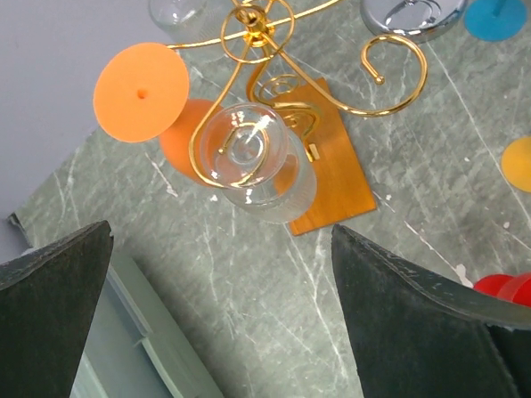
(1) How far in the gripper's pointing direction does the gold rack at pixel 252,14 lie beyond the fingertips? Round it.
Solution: 0.19 meters.
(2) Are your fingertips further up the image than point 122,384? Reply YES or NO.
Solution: YES.
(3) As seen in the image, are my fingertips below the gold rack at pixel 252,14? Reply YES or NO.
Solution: YES.
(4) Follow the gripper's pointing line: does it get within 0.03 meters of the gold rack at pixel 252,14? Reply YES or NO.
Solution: YES.
